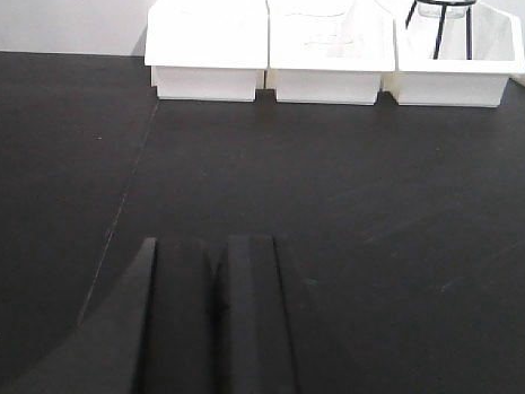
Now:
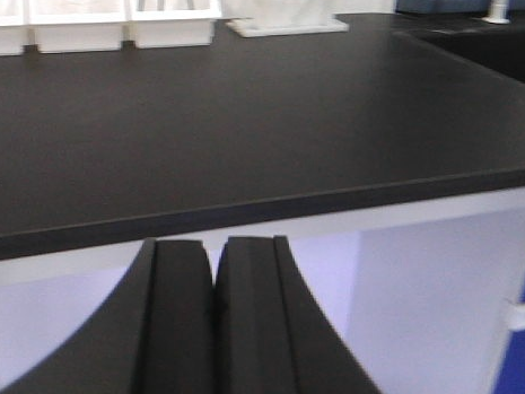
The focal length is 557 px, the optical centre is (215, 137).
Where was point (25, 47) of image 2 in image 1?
[257, 92]
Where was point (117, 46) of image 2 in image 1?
[373, 101]
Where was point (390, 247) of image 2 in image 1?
out of view
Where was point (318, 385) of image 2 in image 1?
on the gripper
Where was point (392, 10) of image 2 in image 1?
out of view
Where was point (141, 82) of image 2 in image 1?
[424, 167]
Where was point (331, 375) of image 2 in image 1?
on the gripper
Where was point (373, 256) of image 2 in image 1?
out of view
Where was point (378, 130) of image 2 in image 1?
out of view
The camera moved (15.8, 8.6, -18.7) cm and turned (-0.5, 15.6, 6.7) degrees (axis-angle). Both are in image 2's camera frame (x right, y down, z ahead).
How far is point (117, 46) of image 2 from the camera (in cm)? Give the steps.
In image 1: (373, 101)
Lens distortion: small
With the camera's turn undone = (373, 101) rotated by (0.5, -15.6, -6.7) degrees = (212, 89)
Shift in x = 212 − 117 = 95 px
Pixels from centre = 212 − 215 = -3 px
Depth = (focal length × move right − pixels from centre × move ahead) / shift = (557 × 15.8 − (-3) × (-18.7)) / 95 = (8800.6 − 56.1) / 95 = 8744.5 / 95 = 92.0 cm
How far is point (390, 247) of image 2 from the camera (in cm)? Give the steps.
In image 1: out of view, so can't triangulate
Depth by eye ≈ 95.1 cm
